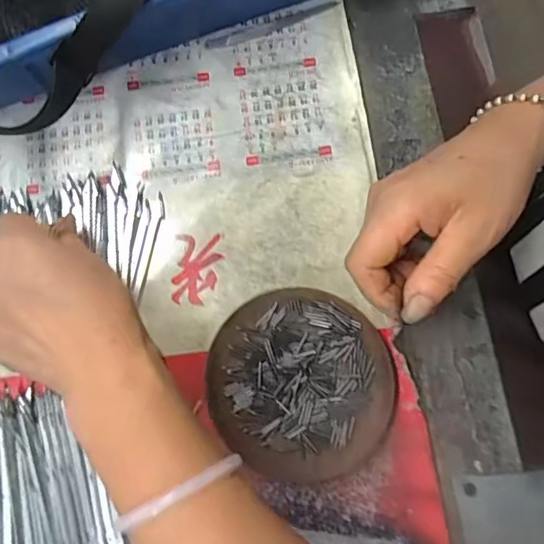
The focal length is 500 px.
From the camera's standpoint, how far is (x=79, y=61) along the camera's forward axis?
29.2 centimetres

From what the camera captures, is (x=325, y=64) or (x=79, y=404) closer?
(x=79, y=404)

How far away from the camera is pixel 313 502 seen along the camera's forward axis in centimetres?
34.4

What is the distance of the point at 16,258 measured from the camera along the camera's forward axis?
24.9 cm

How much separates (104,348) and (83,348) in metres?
0.01

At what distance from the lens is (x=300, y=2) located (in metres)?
0.37

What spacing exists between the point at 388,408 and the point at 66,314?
0.21 meters

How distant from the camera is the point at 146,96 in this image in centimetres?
36.1

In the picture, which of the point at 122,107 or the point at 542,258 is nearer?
the point at 542,258

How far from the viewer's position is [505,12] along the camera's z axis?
1.11 m

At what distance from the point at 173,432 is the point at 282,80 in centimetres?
26.1

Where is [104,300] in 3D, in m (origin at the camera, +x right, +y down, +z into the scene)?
(-0.086, 0.015, 0.252)

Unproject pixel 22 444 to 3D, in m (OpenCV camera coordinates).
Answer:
(-0.154, 0.106, 0.309)

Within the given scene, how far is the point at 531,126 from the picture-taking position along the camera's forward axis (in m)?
0.28

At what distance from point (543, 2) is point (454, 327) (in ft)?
3.53

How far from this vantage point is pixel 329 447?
0.34 metres

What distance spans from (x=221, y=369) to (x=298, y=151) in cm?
16.4

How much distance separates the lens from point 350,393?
34.4 centimetres

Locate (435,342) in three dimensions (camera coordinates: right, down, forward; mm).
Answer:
(111, 47, 360)

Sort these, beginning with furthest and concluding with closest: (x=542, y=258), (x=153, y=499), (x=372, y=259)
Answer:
1. (x=542, y=258)
2. (x=372, y=259)
3. (x=153, y=499)

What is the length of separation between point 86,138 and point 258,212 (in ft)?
0.46

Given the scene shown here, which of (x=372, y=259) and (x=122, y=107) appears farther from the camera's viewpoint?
(x=122, y=107)

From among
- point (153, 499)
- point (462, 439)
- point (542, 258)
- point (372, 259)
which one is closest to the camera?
point (153, 499)
